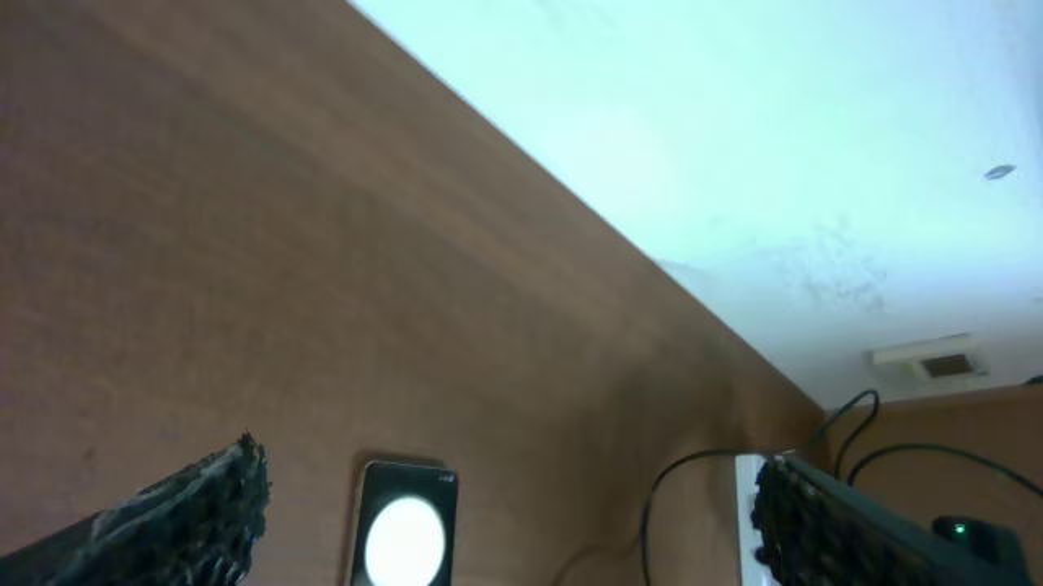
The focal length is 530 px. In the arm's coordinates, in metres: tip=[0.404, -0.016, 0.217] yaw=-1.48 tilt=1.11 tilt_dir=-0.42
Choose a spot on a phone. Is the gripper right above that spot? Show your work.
Phone: pixel (408, 502)
Spot straight below the gripper: (175, 515)
Error right in the picture ≈ 0.124 m
Error up in the picture ≈ 0.013 m
Picture right, in the arm's axes = (cos(yaw), sin(yaw)) = (cos(-1.48), sin(-1.48)) = (0.091, -0.996)
Picture up, in the arm's axes = (-sin(yaw), cos(yaw)) = (0.996, 0.091)
Move = error right × picture right + error up × picture up = 0.124 × (0.091, -0.996) + 0.013 × (0.996, 0.091) = (0.024, -0.122) m
Goal = tip + move = (0.404, -0.016) + (0.024, -0.122) = (0.428, -0.138) m
Length of the move = √(0.024² + (-0.122)²) = 0.124 m
Lined up (within 0.02 m)? 0.124 ≥ 0.02, so no
